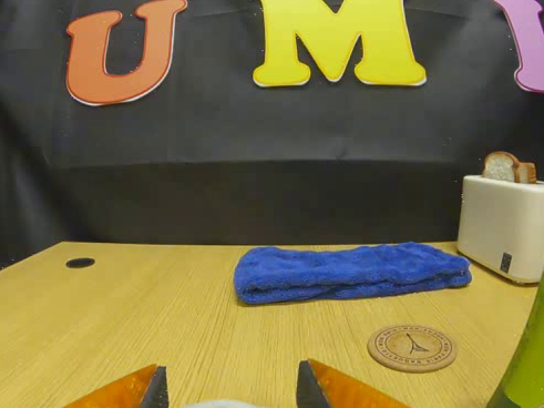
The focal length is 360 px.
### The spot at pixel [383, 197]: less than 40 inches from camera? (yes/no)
Yes

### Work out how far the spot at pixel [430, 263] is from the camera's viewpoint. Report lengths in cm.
44.9 centimeters

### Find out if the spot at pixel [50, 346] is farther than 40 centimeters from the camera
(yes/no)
No

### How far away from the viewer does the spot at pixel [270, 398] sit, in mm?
227 millimeters

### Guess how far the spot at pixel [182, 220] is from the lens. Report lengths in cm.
67.2 centimeters

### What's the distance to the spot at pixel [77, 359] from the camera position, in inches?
10.1 inches

